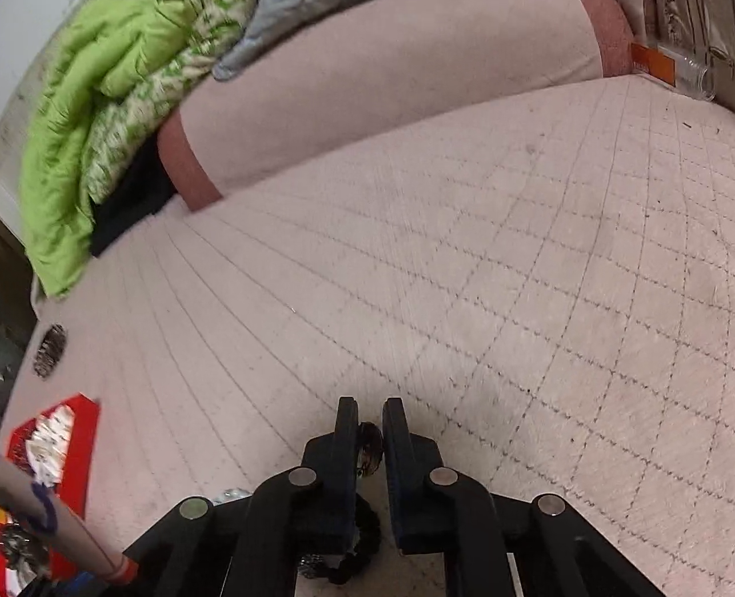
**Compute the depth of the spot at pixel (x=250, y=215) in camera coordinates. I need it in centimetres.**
39.2

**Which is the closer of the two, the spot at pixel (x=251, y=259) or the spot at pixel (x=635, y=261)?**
spot at pixel (x=635, y=261)

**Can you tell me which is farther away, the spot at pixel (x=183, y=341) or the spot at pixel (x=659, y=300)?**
spot at pixel (x=183, y=341)

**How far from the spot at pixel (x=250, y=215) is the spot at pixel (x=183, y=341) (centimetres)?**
17.6

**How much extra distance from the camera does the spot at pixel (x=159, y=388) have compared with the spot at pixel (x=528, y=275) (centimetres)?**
6.2

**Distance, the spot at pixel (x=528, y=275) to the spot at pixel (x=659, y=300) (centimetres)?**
8.4

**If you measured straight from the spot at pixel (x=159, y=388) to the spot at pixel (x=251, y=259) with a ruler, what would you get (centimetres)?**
14.7

